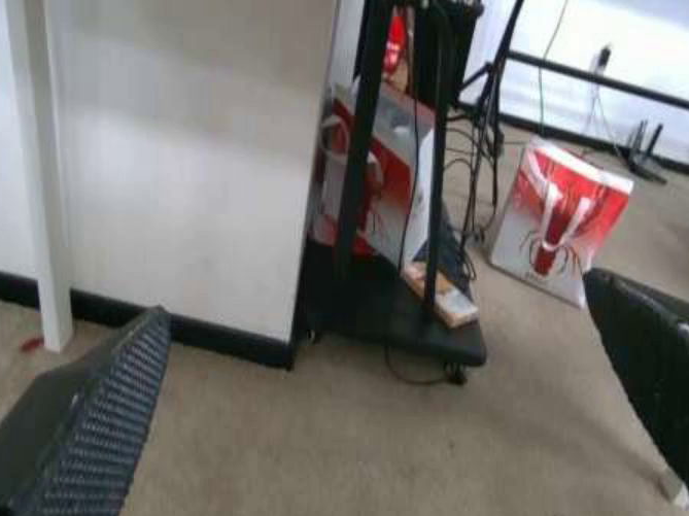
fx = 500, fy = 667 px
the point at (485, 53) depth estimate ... 9.1ft.
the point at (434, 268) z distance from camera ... 3.5ft.
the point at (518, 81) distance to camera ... 9.4ft.
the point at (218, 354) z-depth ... 3.2ft.
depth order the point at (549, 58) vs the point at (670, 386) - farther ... The point at (549, 58).
